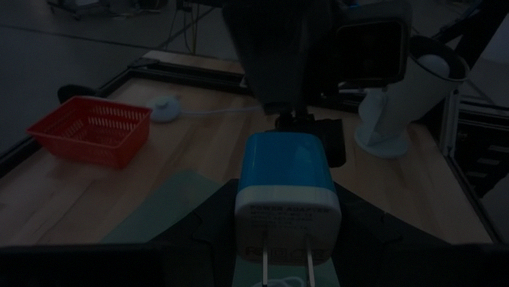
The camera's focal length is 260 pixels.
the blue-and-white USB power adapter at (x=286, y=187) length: 4.4 centimetres
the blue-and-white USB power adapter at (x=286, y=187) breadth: 2.8 centimetres
